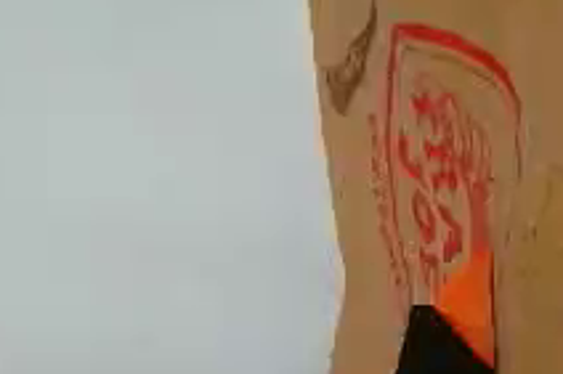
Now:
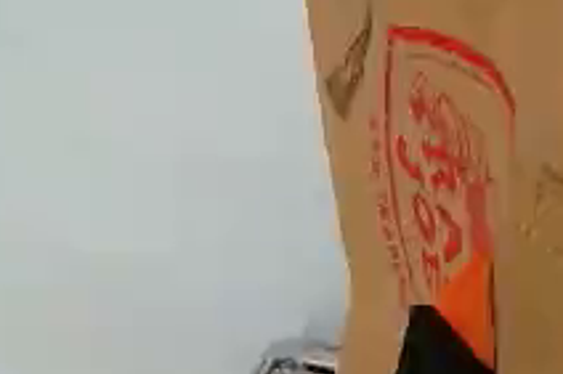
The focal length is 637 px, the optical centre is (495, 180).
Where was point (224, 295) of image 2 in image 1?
out of view
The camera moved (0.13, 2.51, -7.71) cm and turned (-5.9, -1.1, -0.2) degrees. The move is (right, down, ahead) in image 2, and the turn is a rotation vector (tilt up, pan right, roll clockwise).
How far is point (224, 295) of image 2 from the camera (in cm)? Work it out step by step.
In image 1: out of view, so can't triangulate
Depth by eye ≈ 107.2 cm
